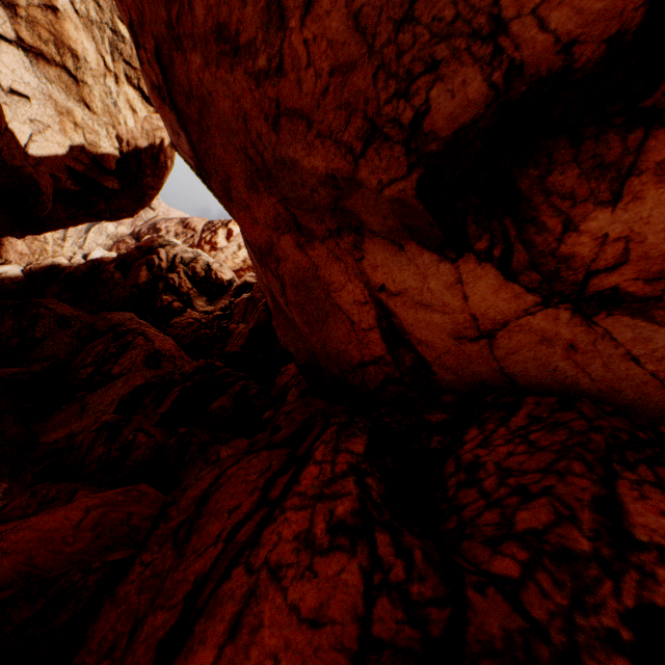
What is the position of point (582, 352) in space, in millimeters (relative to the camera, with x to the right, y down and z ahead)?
(3972, 322, 5285)

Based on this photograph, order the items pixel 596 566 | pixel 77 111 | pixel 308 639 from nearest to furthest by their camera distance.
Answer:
1. pixel 596 566
2. pixel 308 639
3. pixel 77 111

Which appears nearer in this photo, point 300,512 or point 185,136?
point 300,512

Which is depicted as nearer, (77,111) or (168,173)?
(77,111)

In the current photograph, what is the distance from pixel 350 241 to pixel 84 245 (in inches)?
1801

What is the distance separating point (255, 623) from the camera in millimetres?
3357

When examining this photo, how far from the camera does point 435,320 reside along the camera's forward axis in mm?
6766

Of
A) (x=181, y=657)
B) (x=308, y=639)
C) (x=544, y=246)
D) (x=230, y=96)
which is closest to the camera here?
(x=308, y=639)

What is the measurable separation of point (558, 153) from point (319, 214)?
430 cm

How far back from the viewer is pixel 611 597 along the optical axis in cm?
259

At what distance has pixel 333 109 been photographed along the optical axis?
527 cm

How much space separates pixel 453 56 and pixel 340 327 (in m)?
6.00

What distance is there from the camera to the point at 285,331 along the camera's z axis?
511 inches

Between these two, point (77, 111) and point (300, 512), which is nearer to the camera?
point (300, 512)

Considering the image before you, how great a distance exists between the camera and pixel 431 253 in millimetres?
6086

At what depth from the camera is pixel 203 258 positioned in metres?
37.7

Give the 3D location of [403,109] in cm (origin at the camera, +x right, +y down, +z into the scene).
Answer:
(101, -315, 470)

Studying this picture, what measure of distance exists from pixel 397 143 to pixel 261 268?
6532 millimetres

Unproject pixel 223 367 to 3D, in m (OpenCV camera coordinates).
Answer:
(-6.31, 2.02, 19.33)

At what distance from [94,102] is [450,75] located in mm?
23198

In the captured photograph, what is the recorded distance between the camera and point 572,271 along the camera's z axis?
483cm

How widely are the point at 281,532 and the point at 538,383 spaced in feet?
16.3

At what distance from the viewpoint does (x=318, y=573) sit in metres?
3.47
